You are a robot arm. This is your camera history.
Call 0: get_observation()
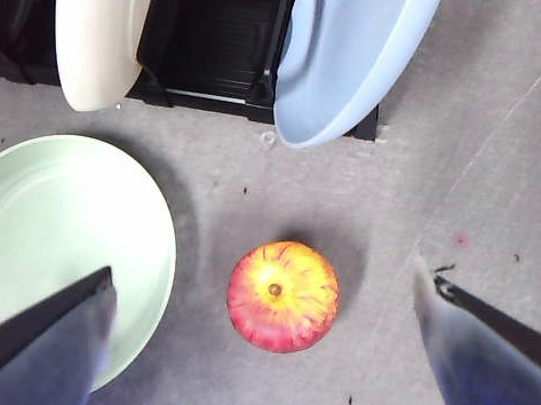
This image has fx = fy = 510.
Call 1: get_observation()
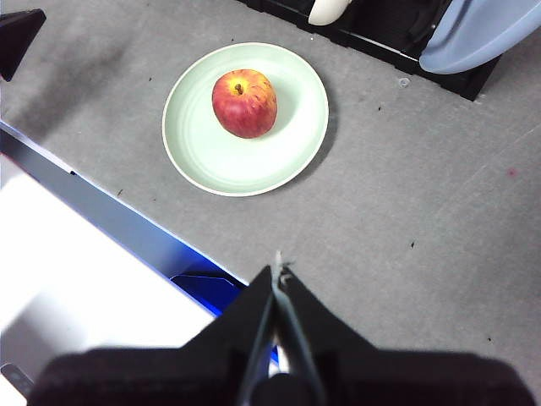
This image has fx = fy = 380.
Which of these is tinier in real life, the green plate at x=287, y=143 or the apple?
the apple

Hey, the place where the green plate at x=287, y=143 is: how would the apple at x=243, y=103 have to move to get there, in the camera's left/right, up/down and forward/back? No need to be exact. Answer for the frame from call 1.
right: 48 mm / down: 34 mm / forward: 53 mm

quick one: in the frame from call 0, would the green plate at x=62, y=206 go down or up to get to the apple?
down

